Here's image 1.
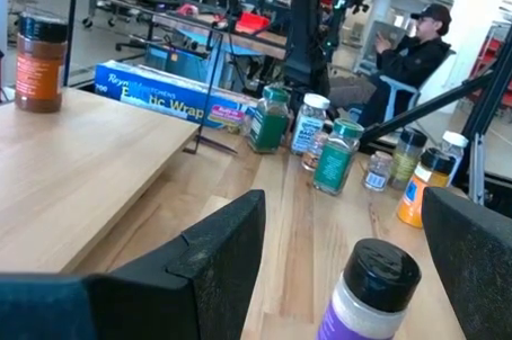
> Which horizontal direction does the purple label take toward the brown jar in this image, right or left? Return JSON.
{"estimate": "left"}
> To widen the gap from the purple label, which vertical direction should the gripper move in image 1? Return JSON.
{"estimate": "up"}
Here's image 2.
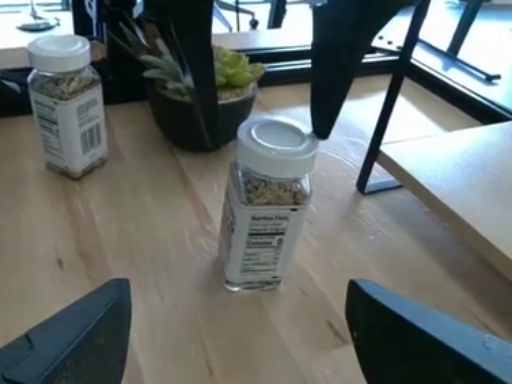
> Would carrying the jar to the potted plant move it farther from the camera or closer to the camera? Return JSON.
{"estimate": "farther"}
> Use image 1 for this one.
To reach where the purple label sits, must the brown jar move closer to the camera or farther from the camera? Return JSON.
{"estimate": "closer"}
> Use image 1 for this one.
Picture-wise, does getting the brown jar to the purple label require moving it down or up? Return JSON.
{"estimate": "down"}
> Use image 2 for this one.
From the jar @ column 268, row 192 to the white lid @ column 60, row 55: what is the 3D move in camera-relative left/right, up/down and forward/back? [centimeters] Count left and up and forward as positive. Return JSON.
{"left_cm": 13.5, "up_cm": 10.1, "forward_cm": 7.0}
